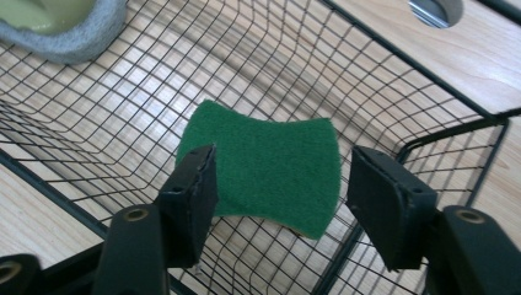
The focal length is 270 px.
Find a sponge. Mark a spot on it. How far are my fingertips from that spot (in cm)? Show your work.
Where the fingertips would meet: pixel (281, 162), depth ≈ 11.2 cm
Sponge: pixel (277, 157), depth ≈ 16.3 cm
Forward = object depth - fingertip depth = 16.3 - 11.2 = 5.1 cm
Right of the fingertips ≈ 0.2 cm
Down from the fingertips ≈ 0.0 cm
Distance = √(forward² + right² + down²) = √(5.1² + 0.2² + 0.0²) = 5.1 cm
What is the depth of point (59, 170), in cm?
17.8
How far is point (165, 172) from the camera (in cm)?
18.1
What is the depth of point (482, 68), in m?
0.22
